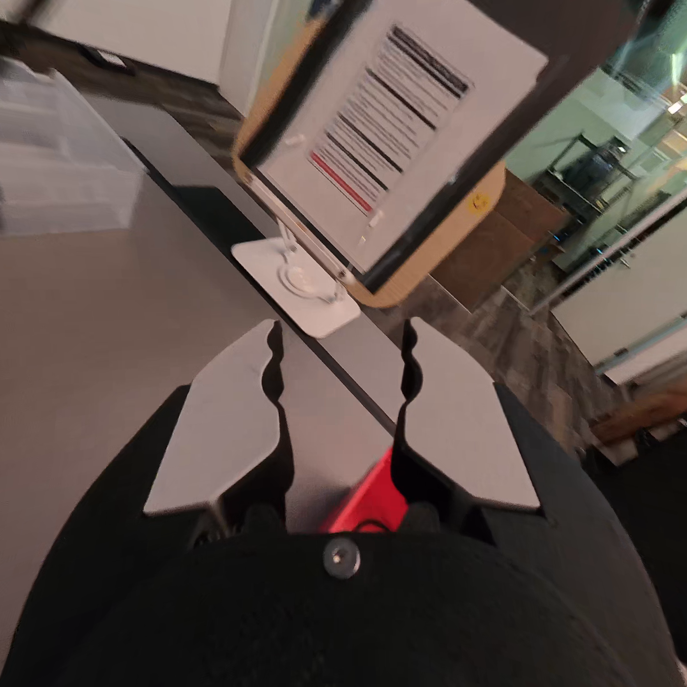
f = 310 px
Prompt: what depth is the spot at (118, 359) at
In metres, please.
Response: 0.347 metres

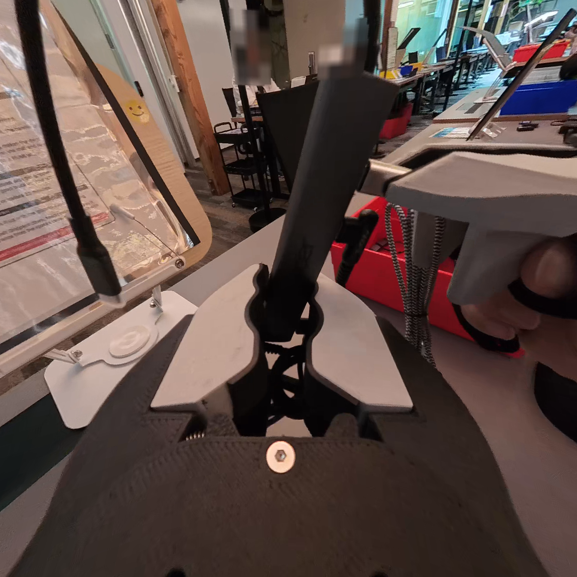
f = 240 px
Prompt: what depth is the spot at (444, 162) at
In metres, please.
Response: 0.077 metres

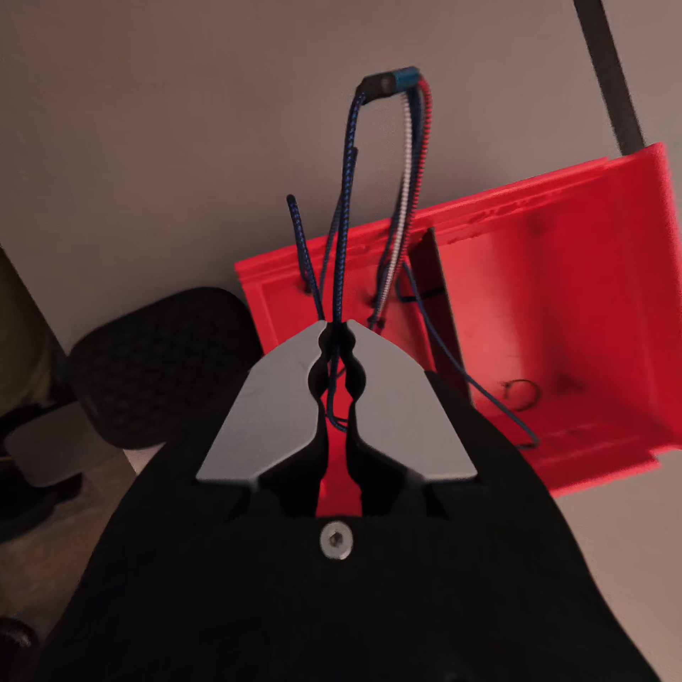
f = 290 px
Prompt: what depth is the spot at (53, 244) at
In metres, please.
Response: 0.273 metres

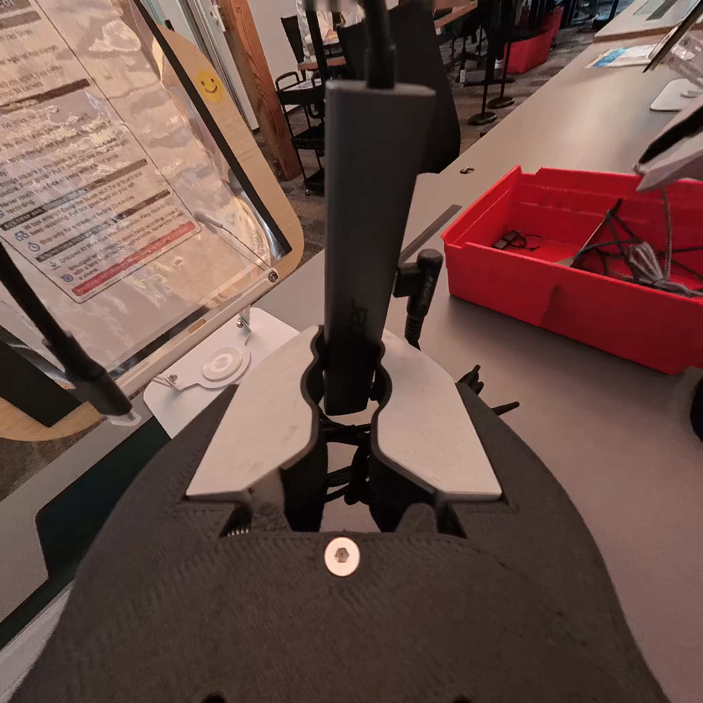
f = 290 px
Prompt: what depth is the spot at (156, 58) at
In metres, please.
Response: 0.251 metres

